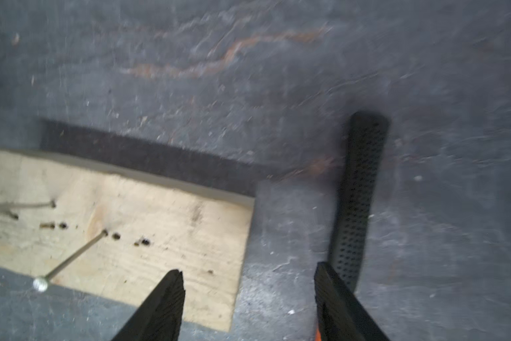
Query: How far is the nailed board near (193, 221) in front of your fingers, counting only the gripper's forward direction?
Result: About 5.6 centimetres, forward only.
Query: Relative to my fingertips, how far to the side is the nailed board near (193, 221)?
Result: 4.0 centimetres left.
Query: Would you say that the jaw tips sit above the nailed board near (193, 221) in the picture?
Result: No.
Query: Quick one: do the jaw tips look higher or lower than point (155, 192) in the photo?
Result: In the photo, the jaw tips appear lower than point (155, 192).
